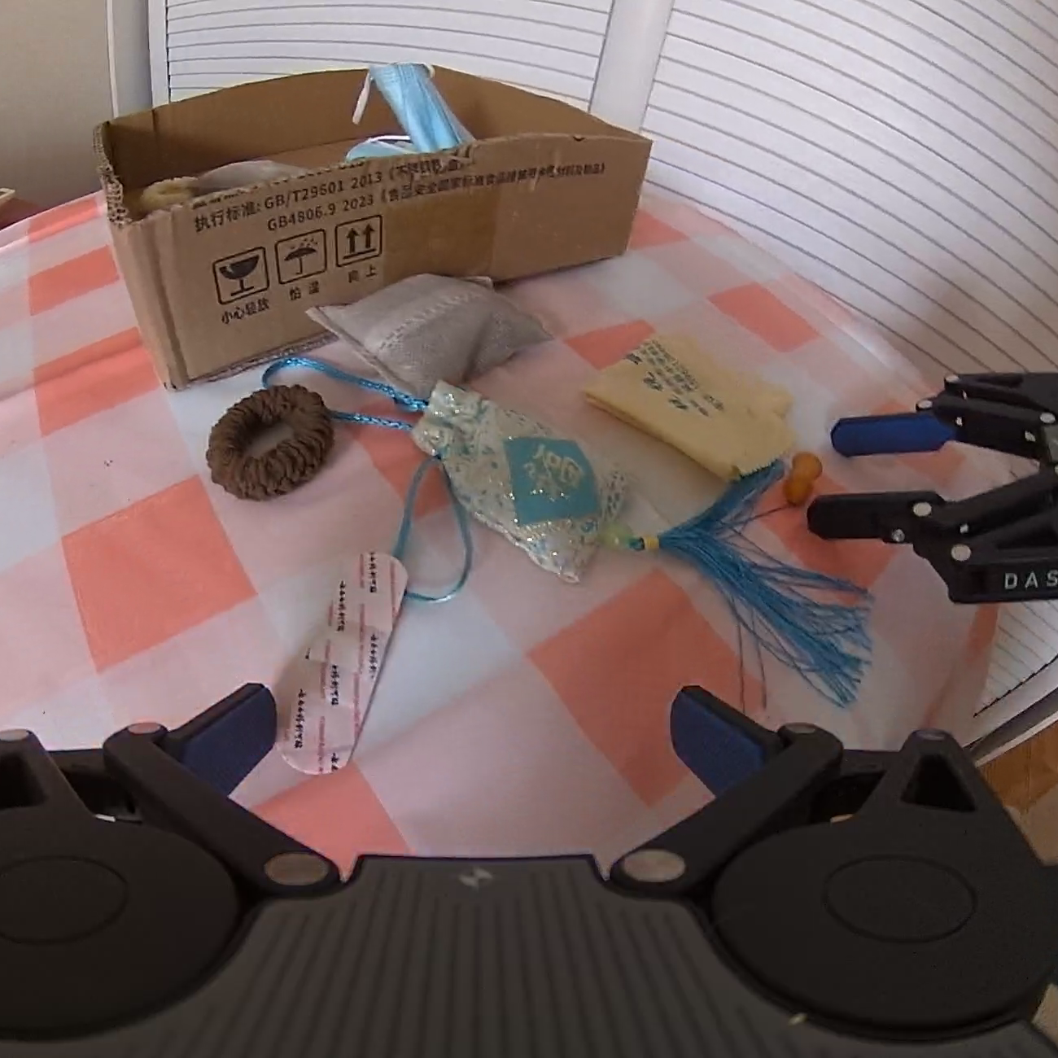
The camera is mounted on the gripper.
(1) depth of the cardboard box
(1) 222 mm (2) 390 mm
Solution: (1)
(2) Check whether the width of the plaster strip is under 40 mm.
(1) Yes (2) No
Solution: (1)
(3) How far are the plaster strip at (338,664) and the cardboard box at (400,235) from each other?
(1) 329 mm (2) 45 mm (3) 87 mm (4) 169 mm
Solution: (4)
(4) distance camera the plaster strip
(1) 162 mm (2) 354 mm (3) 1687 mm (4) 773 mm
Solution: (1)
